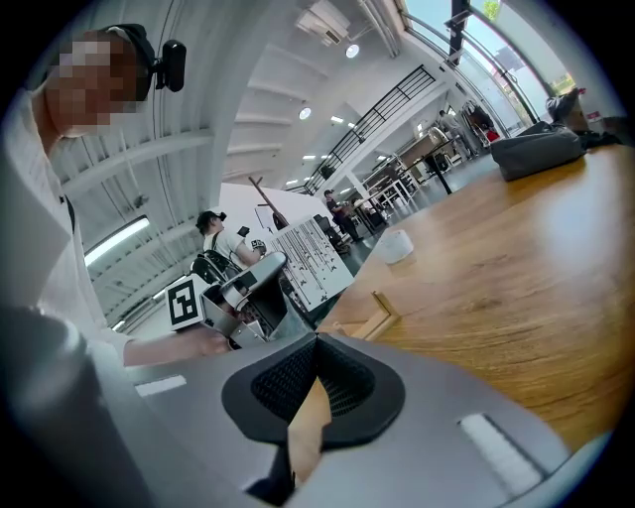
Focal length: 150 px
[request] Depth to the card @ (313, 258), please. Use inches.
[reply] 9.3 inches
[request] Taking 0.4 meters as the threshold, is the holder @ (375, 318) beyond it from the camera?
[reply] No
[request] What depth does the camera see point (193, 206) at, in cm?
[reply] 223.1 centimeters
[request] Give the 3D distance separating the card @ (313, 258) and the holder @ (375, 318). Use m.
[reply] 0.159 meters
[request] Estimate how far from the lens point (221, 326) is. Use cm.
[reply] 15.8 centimeters
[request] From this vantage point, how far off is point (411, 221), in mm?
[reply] 653 millimeters
